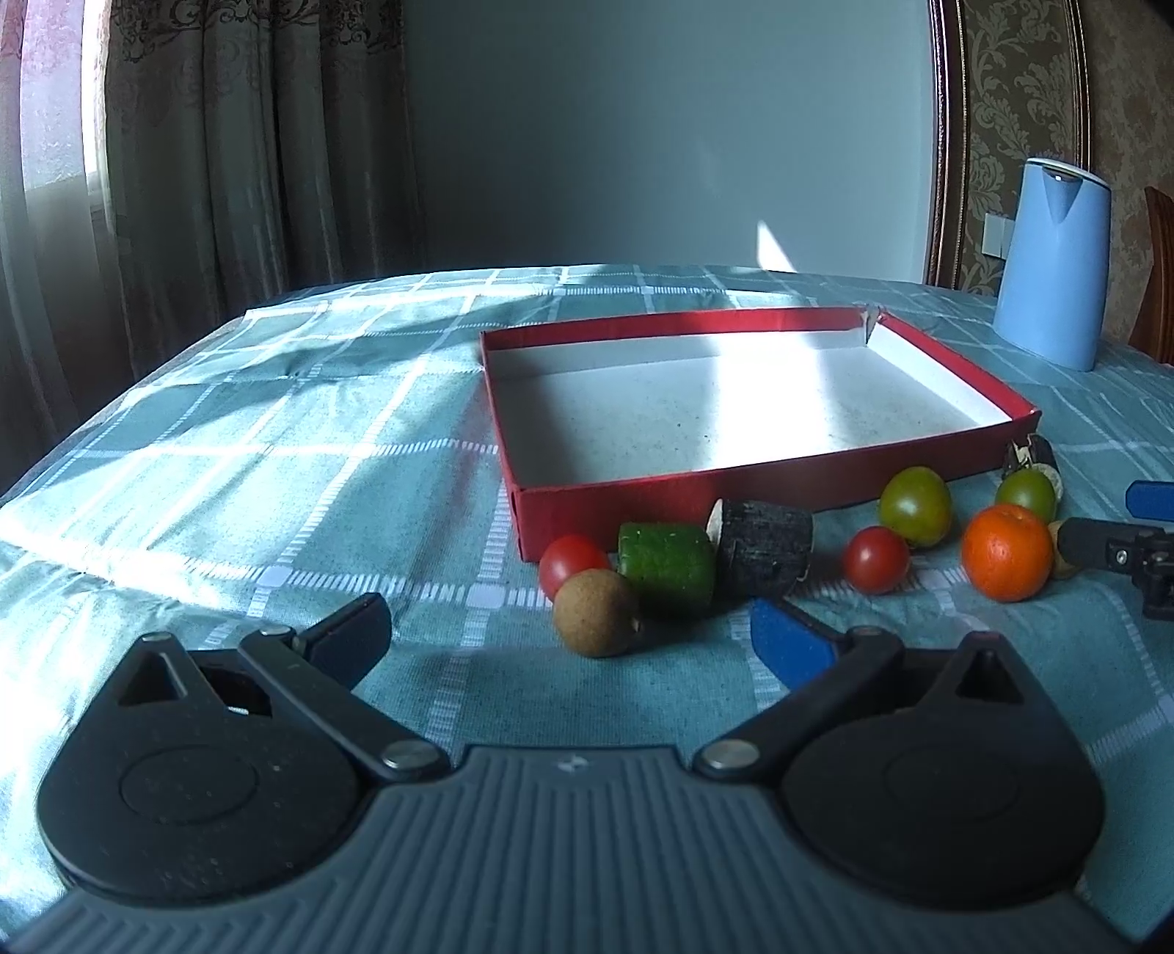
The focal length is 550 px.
> Suppose a robot must pull the red tomato near (878, 555), not push it, so it ends up further off-centre in the image. Which side of the red tomato near (878, 555) should the gripper hold, left or right?
right
> To give the small brown round fruit near (596, 607) more sideways clearance from the red tomato near (878, 555), which way should the small brown round fruit near (596, 607) be slid in the image, left or right?
left
